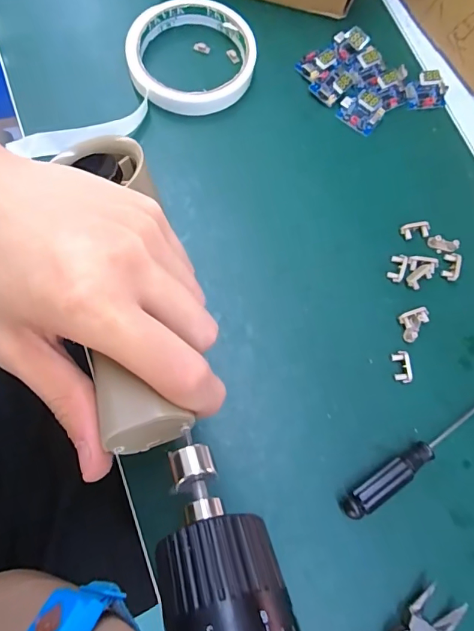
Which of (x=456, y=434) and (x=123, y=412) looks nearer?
(x=123, y=412)

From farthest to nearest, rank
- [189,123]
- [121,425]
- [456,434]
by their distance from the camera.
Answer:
[189,123], [456,434], [121,425]

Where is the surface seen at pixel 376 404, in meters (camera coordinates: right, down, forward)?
(0.084, 0.054, 0.271)

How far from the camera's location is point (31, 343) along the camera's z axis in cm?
15.6

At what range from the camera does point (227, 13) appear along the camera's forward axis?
1.027 feet

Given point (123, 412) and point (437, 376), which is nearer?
point (123, 412)

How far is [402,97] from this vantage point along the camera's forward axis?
0.325 meters

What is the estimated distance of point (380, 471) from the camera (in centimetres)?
25.4

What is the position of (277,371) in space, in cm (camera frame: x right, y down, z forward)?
(2.5, 3.5, 27.3)

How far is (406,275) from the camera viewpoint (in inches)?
11.45

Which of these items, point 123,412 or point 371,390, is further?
point 371,390

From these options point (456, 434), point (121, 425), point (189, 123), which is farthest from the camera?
point (189, 123)

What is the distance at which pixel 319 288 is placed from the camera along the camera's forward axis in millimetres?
287

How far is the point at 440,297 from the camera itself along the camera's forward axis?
0.290 metres

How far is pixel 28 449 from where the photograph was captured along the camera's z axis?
37.3 cm

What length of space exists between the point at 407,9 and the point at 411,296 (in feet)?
0.775

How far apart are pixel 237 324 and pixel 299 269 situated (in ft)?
0.185

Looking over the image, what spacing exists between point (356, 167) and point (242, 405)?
186 millimetres

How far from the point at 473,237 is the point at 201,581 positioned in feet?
0.913

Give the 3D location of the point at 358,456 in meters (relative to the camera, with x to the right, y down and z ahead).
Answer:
(0.071, 0.083, 0.260)

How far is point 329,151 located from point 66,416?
10.16 inches

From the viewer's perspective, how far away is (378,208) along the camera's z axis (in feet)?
0.991

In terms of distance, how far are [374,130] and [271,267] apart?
13.2 cm
